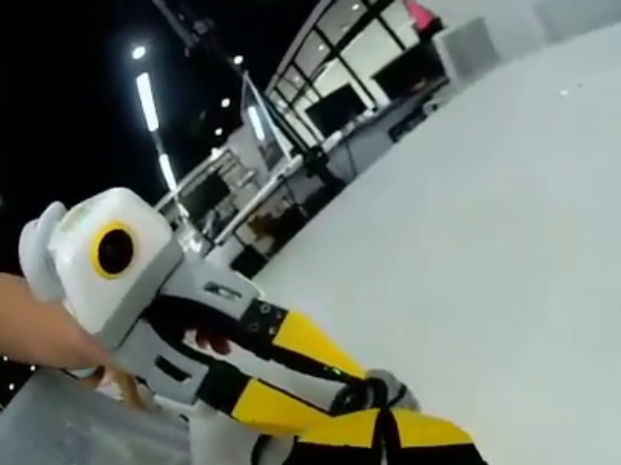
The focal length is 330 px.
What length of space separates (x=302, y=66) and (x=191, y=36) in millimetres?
3879

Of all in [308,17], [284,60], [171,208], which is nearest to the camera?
[308,17]

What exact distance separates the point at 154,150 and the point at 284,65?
1.941 metres

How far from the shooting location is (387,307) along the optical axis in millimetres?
219

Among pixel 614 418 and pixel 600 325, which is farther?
pixel 600 325

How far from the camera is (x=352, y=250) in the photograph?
1.195ft

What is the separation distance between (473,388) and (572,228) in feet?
0.357

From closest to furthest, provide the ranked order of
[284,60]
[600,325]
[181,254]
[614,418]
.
[614,418] < [600,325] < [181,254] < [284,60]

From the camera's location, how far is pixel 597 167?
0.158 metres

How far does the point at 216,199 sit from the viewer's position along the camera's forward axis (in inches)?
129.10

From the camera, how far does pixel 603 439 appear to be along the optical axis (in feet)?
0.180

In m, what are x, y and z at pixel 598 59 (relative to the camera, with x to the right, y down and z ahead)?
(0.450, -0.309, 0.323)

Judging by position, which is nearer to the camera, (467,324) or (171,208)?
(467,324)

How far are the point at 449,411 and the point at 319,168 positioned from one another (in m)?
0.734

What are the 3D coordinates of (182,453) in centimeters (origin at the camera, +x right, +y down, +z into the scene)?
(-15.0, 22.3, 26.8)

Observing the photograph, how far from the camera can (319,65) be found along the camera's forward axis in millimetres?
3691

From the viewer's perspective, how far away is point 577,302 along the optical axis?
0.345 ft

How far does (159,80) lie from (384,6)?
2.264 m

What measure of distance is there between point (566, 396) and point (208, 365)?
155mm

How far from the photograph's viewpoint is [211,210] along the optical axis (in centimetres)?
332.6

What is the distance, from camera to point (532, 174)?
21.6 cm

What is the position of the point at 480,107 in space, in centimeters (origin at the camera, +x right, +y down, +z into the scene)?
(31.5, -25.2, 53.6)
